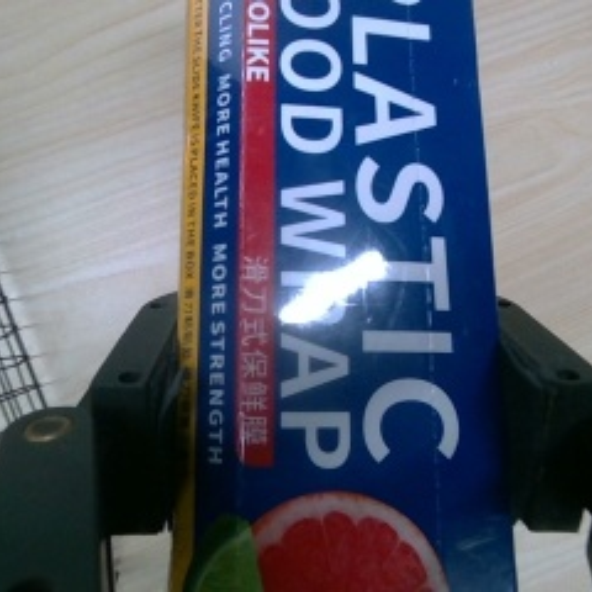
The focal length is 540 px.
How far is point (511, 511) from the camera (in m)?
0.074
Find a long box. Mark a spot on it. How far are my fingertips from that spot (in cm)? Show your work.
Where the fingertips would meet: at (319, 331), depth ≈ 11.4 cm
Long box: at (341, 499), depth ≈ 6.9 cm
Ahead = object depth - fingertip depth = 6.9 - 11.4 = -4.5 cm
Right of the fingertips ≈ -0.1 cm
Down from the fingertips ≈ 1.9 cm
Distance = √(ahead² + right² + down²) = √((-4.5)² + (-0.1)² + 1.9²) = 4.9 cm
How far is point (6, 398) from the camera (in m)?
0.228
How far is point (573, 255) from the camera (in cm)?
26.3
